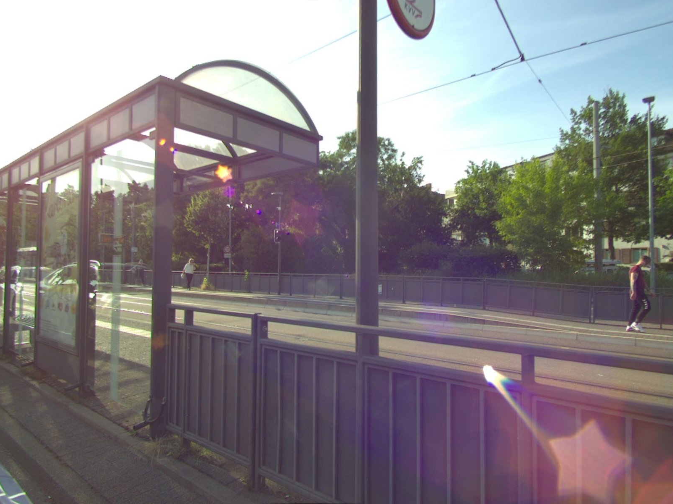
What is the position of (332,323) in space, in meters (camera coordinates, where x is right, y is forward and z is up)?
(-0.12, 11.72, -1.93)

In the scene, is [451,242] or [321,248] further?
[321,248]

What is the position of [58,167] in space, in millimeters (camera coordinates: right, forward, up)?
(-2896, 4220, 851)

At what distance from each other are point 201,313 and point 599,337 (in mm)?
11340

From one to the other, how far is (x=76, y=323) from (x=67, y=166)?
5750 mm

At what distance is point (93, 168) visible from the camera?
154 inches

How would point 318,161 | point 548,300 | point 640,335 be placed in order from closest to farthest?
point 318,161
point 640,335
point 548,300

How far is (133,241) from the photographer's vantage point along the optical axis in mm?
47835

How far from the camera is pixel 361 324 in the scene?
39.1 feet

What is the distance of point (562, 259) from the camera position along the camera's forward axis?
24243 millimetres

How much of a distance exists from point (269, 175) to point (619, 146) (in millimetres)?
39804

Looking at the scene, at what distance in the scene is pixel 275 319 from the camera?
40.6 feet

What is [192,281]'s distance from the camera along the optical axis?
76.8 feet

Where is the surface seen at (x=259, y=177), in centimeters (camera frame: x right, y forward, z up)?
(-93, 502, 87)

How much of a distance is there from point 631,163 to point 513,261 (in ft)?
68.4

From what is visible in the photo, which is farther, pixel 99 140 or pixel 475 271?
pixel 475 271

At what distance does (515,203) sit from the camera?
76.9ft

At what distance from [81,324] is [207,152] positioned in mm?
5731

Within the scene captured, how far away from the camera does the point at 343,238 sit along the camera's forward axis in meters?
34.1

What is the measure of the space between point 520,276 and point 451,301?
10744mm

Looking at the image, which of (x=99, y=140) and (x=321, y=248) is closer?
(x=99, y=140)

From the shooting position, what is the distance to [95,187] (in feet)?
12.7

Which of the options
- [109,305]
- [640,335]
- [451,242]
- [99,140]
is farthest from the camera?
[451,242]
